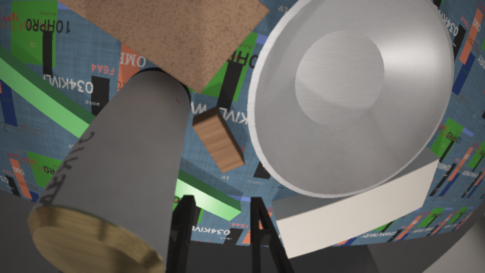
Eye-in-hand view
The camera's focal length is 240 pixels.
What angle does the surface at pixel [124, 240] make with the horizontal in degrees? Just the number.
45
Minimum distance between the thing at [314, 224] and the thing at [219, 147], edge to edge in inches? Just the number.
2.9
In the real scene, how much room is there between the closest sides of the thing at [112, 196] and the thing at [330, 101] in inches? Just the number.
1.4
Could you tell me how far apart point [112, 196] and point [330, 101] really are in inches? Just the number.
6.6
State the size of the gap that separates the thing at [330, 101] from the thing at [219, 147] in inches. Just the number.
1.3
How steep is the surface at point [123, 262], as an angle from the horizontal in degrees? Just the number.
0
